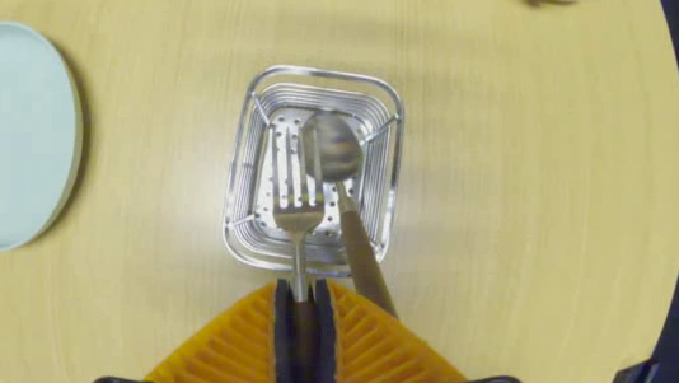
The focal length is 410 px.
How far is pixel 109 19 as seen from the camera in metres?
0.27

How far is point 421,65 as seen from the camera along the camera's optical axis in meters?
0.29

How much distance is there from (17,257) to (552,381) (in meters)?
0.48

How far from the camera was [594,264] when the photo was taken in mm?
301

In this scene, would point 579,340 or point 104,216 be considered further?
point 579,340

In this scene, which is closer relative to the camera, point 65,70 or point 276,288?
point 276,288

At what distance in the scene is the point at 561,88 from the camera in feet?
0.99

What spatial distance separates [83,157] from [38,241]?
93mm

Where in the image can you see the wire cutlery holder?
(261, 104)

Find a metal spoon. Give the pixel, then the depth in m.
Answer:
(336, 148), 0.265 m

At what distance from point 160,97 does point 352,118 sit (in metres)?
0.14

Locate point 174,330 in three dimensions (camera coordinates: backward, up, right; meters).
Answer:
(-0.276, -0.126, -0.118)

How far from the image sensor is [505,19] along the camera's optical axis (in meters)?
0.30

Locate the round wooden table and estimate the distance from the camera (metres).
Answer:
(525, 153), 0.298 metres

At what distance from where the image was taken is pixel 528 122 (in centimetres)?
29.8

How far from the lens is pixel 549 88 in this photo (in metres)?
0.30

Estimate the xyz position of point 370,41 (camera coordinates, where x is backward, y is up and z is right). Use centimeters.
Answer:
(-28.8, 12.8, 2.5)

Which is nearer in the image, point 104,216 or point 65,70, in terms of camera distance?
point 65,70

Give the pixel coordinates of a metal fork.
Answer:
[298,213]

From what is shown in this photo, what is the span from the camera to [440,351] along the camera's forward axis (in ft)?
0.94

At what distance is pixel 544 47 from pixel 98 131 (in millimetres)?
373
